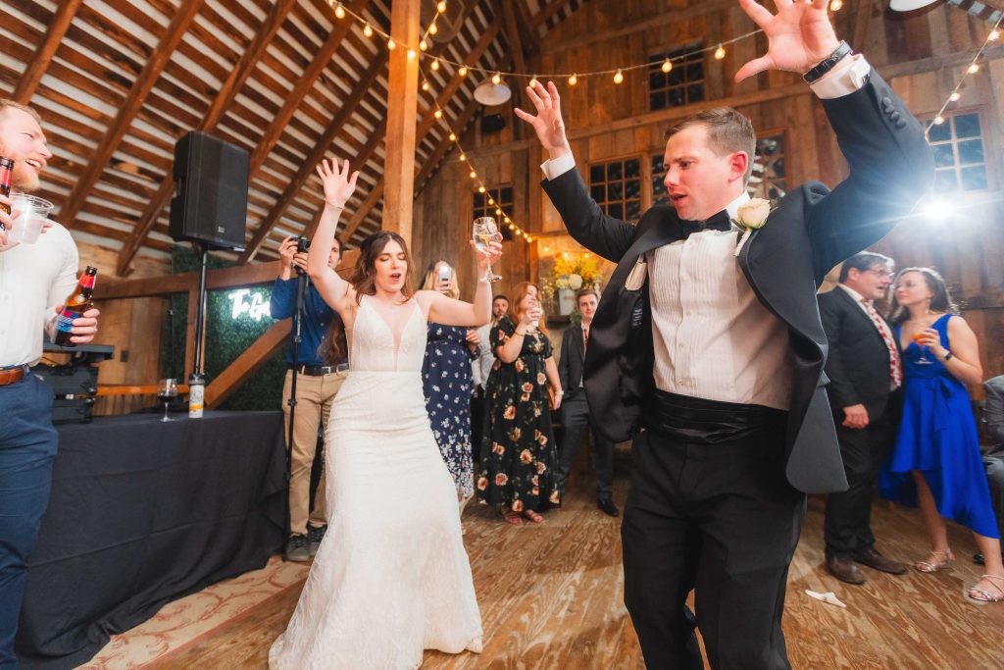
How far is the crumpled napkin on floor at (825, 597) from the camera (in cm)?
222.5
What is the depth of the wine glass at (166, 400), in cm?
216.6
